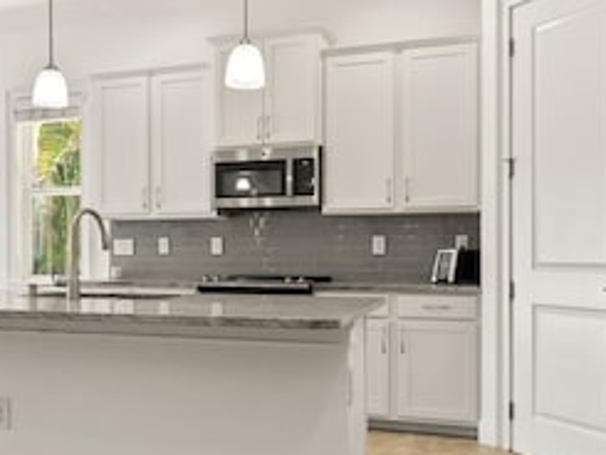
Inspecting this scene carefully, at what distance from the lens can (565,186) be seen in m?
3.94

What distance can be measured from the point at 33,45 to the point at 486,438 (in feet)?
15.1

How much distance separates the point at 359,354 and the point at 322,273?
250cm

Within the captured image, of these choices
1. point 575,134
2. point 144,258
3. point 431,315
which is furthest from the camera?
point 144,258

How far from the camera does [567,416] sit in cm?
389

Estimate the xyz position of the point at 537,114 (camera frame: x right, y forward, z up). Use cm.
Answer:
(117, 408, 56)

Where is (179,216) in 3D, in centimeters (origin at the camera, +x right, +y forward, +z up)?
(-92, 541, 7)

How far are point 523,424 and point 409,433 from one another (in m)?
0.74

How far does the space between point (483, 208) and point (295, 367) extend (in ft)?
7.34

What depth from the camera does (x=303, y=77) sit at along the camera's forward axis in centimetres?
505

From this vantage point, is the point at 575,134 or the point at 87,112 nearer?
the point at 575,134

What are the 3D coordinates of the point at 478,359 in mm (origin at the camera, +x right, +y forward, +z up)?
(995, 4510, -781)

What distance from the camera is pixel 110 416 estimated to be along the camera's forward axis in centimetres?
271

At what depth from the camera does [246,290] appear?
4.76 metres

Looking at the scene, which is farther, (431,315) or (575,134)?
(431,315)

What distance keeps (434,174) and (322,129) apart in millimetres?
771

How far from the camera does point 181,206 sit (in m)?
5.36

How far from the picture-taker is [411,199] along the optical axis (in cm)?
488

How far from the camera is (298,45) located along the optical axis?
16.6ft

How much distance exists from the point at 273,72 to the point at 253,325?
3161 millimetres

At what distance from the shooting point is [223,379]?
2.59 metres

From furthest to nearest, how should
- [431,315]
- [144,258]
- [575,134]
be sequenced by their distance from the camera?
[144,258], [431,315], [575,134]
